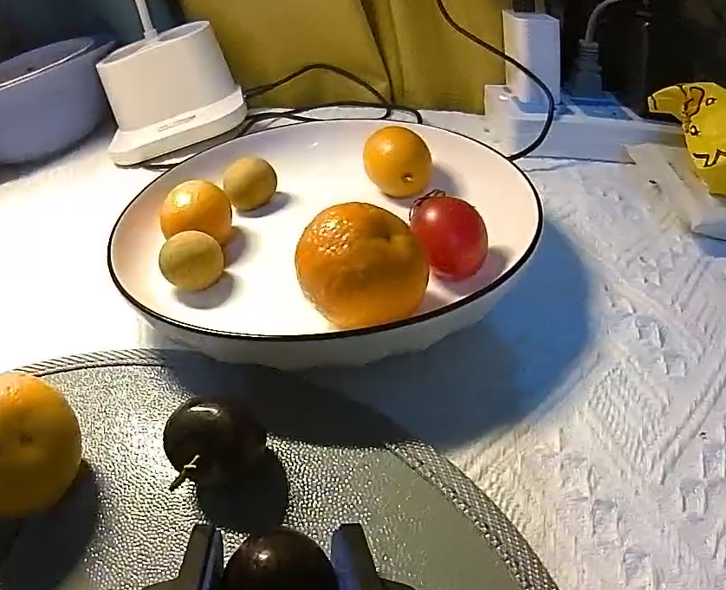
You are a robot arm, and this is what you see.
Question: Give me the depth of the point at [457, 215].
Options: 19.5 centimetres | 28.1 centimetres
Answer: 19.5 centimetres

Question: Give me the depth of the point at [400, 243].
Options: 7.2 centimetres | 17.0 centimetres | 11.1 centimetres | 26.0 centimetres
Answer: 17.0 centimetres

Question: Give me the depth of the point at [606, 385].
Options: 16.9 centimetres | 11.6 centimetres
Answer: 16.9 centimetres

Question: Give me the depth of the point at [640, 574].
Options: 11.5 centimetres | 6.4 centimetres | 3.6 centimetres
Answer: 11.5 centimetres

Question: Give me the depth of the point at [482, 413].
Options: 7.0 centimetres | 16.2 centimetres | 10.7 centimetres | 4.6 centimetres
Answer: 16.2 centimetres

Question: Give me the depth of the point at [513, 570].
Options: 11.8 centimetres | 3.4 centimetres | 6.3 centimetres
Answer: 11.8 centimetres

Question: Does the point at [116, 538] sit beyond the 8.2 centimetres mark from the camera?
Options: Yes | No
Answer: Yes

